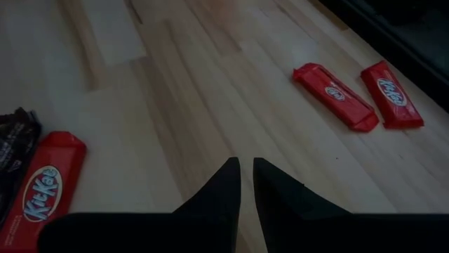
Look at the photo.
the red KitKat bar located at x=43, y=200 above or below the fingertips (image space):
below
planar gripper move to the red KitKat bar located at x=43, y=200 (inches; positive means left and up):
(5.1, -1.6)
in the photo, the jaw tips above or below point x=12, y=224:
above
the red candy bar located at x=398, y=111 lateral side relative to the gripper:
right
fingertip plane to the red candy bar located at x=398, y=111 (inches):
4.4
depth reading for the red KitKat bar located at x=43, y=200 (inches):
5.8
